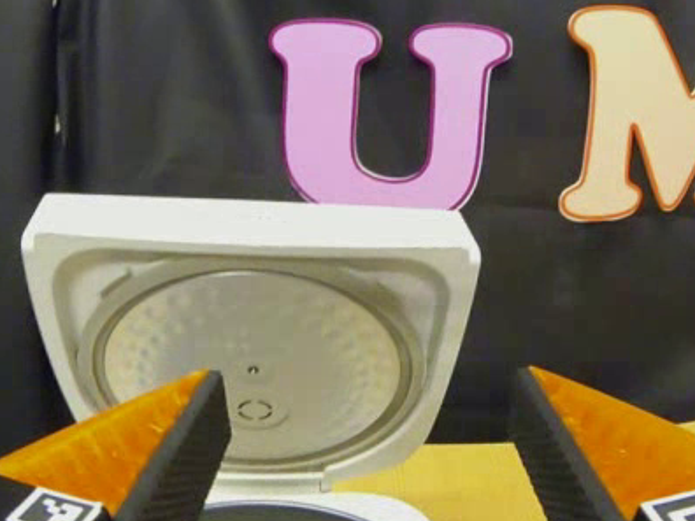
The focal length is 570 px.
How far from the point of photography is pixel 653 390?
0.712m

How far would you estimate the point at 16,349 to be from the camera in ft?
2.032

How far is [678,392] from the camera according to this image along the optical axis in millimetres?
706

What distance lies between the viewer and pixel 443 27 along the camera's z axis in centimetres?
59.1

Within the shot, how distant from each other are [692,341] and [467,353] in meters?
0.321

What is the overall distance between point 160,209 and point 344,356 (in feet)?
0.436

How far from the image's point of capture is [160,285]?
26.4cm

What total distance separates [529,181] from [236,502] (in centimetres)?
50.2

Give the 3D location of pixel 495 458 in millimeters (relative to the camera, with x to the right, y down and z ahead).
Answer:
(173, 287, 641)

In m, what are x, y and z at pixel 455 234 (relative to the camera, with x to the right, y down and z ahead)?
(0.052, -0.013, 0.268)

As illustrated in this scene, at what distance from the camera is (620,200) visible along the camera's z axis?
0.627m

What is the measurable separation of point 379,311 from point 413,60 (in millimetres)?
445

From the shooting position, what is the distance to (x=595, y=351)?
70.3 centimetres

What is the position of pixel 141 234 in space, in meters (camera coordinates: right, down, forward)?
(-0.091, -0.010, 0.238)

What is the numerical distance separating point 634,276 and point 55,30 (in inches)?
32.24

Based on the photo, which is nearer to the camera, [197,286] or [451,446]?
[197,286]

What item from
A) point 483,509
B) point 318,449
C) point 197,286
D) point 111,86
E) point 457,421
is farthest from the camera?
point 457,421

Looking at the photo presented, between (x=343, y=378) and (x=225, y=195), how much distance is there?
424 millimetres

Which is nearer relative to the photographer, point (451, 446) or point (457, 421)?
point (451, 446)

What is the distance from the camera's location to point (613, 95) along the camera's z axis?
0.579 m

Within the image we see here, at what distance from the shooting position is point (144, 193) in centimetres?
65.9

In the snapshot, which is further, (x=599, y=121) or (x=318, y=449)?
(x=599, y=121)

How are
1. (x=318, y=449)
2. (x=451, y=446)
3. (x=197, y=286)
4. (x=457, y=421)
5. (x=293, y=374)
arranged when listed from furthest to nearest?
(x=457, y=421)
(x=451, y=446)
(x=318, y=449)
(x=293, y=374)
(x=197, y=286)
